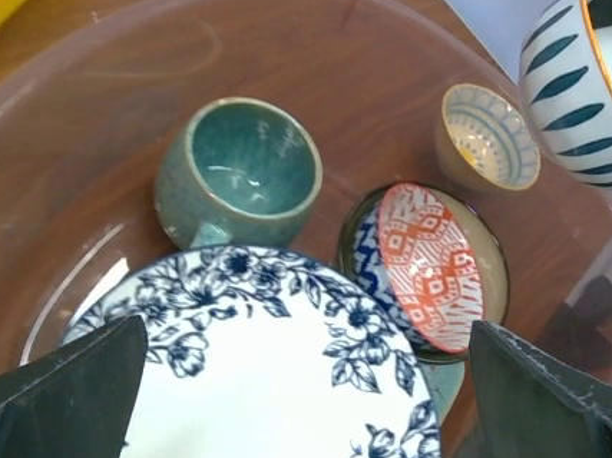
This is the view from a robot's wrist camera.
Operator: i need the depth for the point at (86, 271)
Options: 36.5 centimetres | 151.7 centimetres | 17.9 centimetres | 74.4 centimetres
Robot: 36.5 centimetres
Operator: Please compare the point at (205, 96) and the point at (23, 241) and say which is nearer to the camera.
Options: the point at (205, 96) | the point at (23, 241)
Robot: the point at (23, 241)
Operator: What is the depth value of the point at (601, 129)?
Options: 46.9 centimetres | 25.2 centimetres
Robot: 25.2 centimetres
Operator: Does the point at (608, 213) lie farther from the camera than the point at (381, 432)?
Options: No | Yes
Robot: Yes
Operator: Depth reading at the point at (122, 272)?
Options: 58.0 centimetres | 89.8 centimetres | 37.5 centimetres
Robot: 37.5 centimetres
